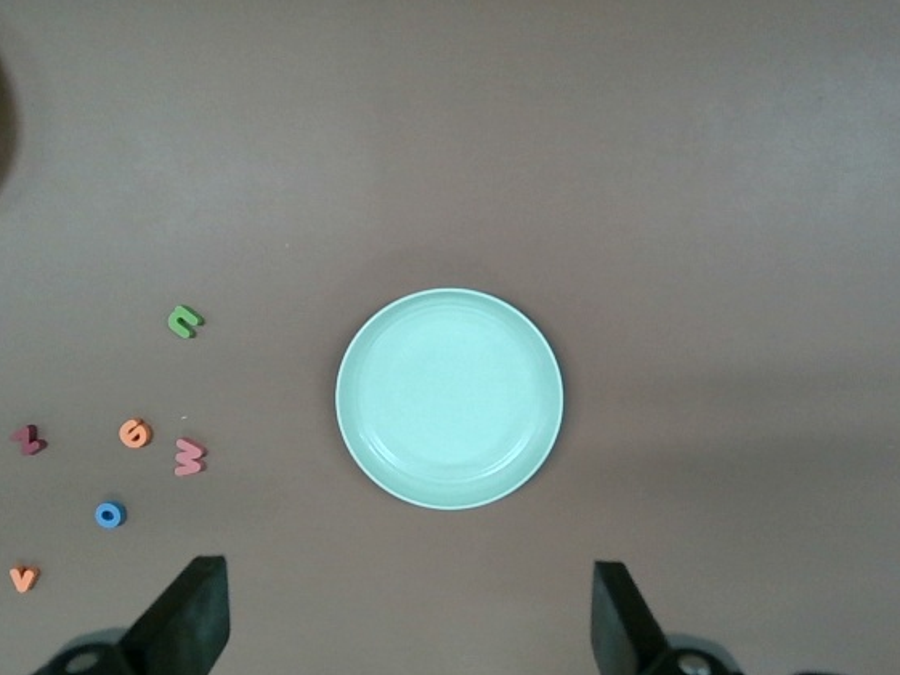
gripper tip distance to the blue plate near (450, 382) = 398 millimeters
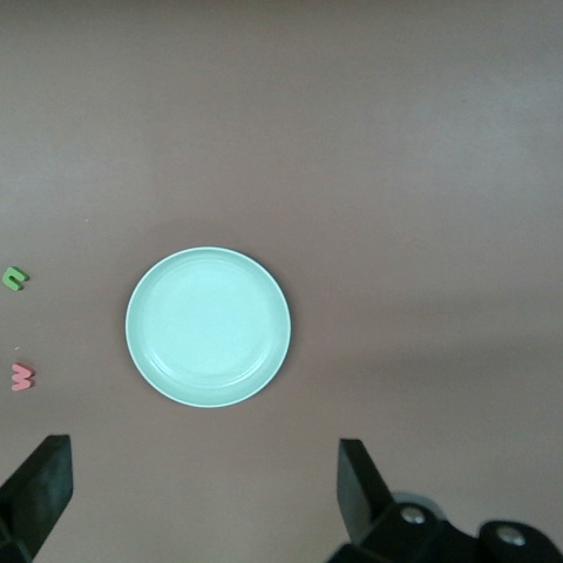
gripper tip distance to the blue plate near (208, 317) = 404 millimeters
